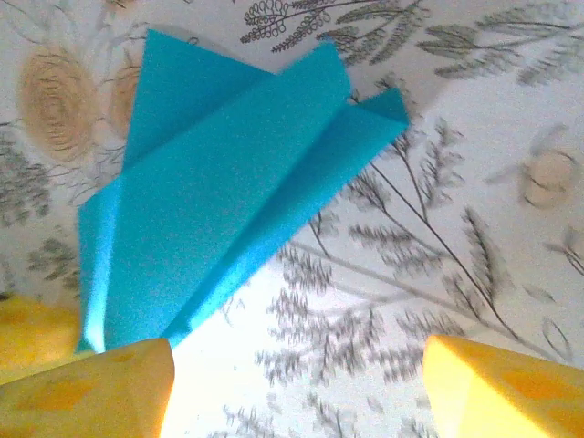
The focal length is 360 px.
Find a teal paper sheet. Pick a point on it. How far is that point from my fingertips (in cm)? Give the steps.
Where the fingertips would meet: at (299, 354), depth ≈ 9.3 cm
Teal paper sheet: at (240, 150), depth ≈ 10.5 cm
Forward = object depth - fingertip depth = 10.5 - 9.3 = 1.2 cm
Right of the fingertips ≈ -1.7 cm
Down from the fingertips ≈ -5.6 cm
Distance = √(forward² + right² + down²) = √(1.2² + (-1.7)² + (-5.6)²) = 6.0 cm
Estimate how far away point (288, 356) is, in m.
0.122
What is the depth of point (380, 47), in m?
0.090
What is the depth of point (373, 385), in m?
0.113
